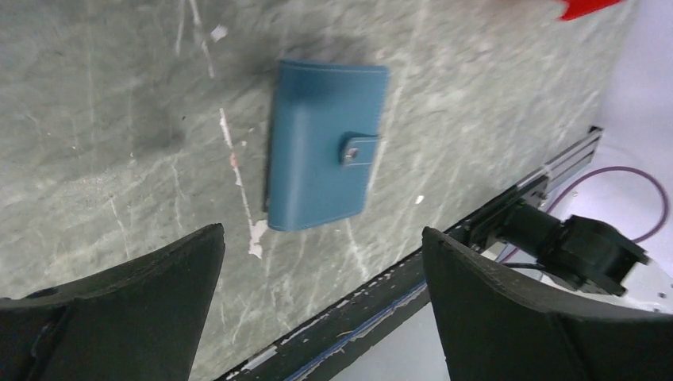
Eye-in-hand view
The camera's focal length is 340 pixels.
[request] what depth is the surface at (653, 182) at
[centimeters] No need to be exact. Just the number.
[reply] 58
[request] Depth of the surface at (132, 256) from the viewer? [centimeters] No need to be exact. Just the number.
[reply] 19
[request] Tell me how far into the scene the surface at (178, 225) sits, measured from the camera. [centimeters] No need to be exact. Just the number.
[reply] 20
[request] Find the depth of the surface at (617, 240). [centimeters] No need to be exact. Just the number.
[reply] 40
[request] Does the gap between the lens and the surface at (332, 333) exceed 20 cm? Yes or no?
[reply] Yes.
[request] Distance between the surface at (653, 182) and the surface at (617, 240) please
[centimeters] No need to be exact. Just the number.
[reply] 30
